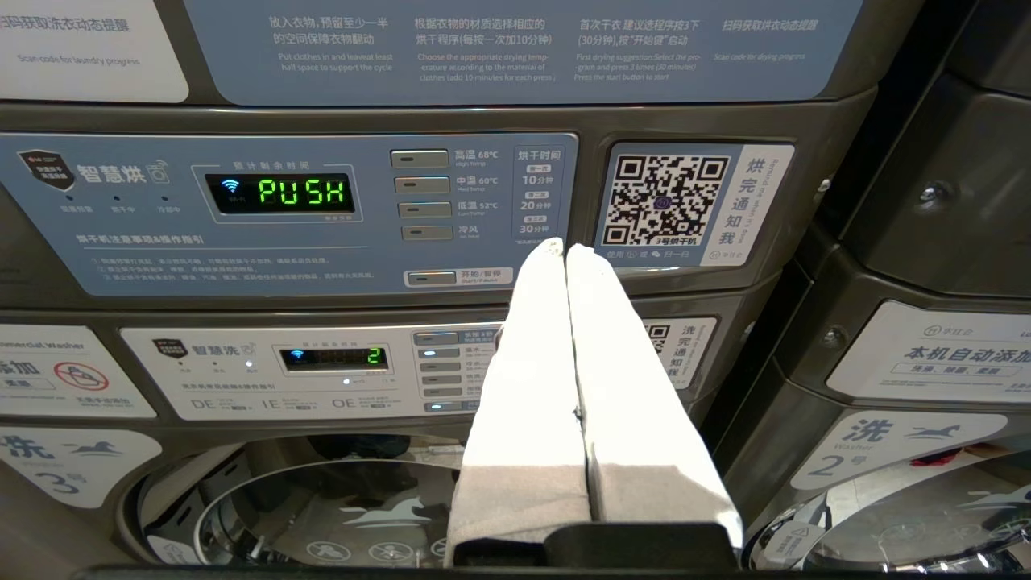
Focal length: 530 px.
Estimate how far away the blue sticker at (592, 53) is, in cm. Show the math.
Physical size ≈ 28.3 cm
Endpoints: (204, 53), (839, 53)
Size in the image = 839 − 204 = 635 px
Distance from the camera = focal length × physical size / size in the image = 530 × 28.3 / 635 = 23.6 cm
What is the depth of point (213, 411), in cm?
39.5
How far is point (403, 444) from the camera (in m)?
0.474
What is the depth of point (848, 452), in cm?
51.0
